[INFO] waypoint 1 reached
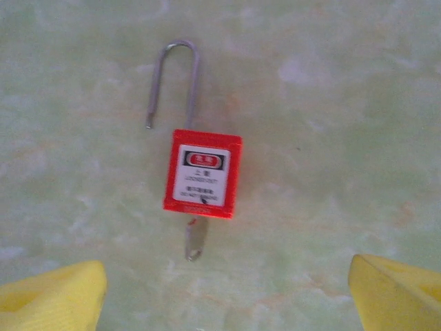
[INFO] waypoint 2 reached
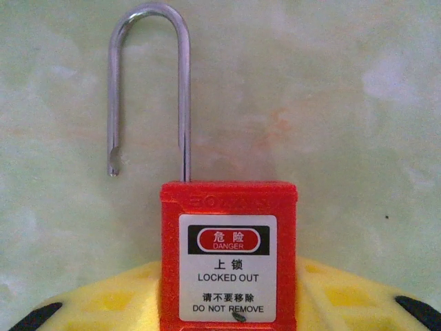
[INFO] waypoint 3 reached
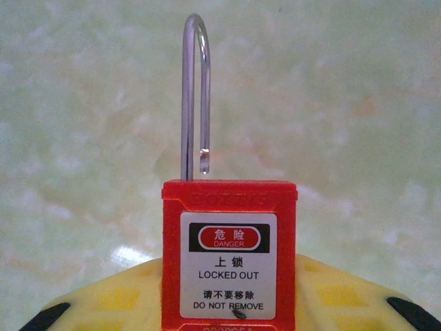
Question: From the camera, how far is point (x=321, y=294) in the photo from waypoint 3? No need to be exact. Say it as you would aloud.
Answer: Sixty-nine millimetres

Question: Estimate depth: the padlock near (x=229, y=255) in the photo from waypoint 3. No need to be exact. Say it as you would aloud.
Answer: Seventy-five millimetres

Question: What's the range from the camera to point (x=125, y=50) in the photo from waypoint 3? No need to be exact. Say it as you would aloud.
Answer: One hundred sixty millimetres

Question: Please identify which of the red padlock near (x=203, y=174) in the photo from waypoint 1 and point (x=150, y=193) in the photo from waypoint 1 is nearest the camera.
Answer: The red padlock near (x=203, y=174) in the photo from waypoint 1

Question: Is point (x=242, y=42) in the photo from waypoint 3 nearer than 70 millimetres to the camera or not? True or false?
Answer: False

